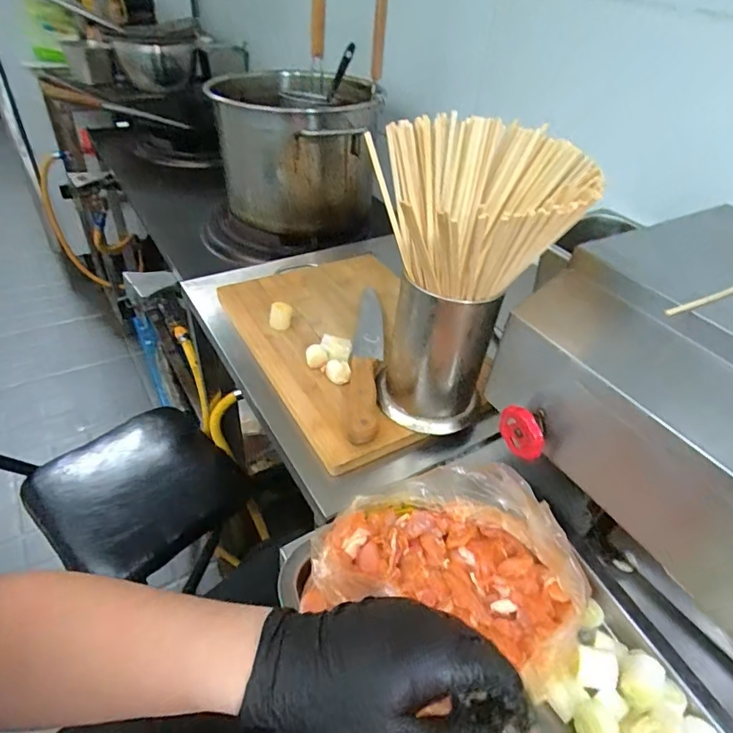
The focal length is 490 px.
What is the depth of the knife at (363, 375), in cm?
57.9
